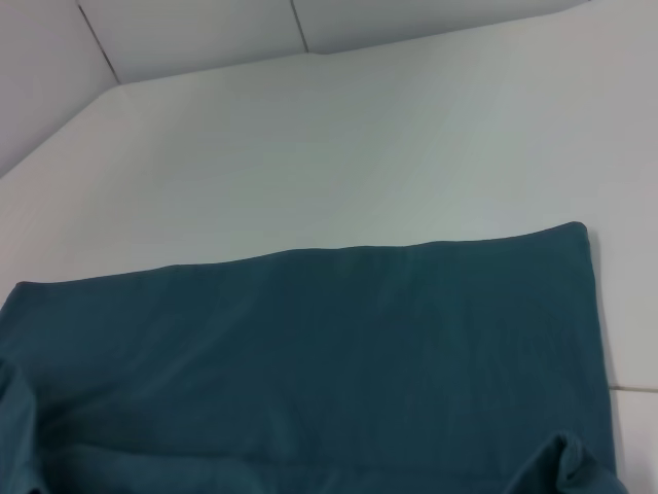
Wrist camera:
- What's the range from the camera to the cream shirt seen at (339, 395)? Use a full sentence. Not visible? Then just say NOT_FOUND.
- NOT_FOUND
